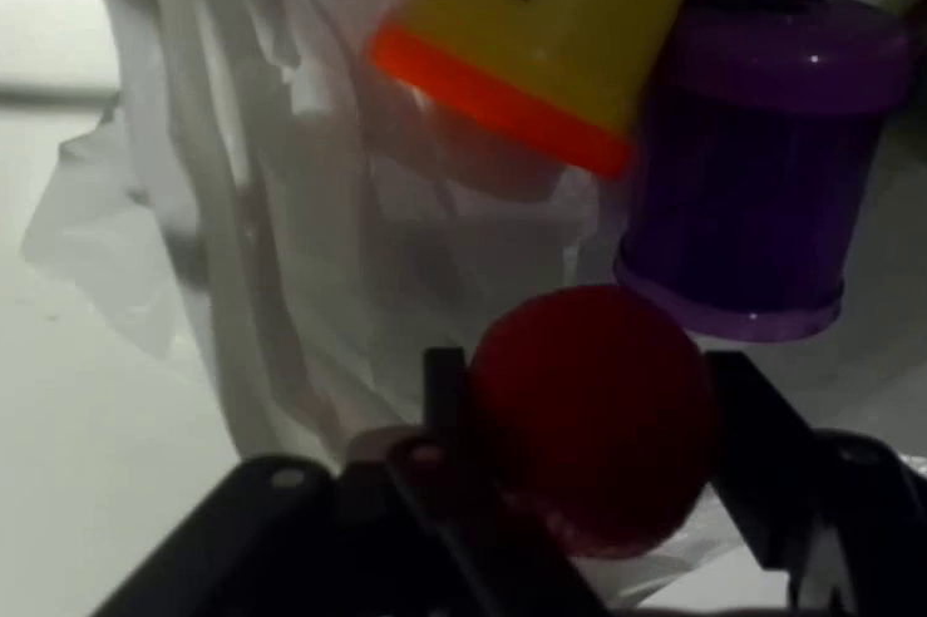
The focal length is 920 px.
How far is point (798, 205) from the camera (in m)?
0.163
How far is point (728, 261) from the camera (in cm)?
17.0
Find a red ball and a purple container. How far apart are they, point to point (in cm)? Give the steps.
Red ball: at (592, 384), depth ≈ 14.1 cm
Purple container: at (782, 83), depth ≈ 15.2 cm
Gap in the image plane ≈ 5.9 cm
Depth gap = 15.2 - 14.1 = 1.1 cm
Total distance = √(gap in the image plane² + depth gap²) = √(5.9² + 1.1²) = 6.0 cm
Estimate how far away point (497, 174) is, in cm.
17.9
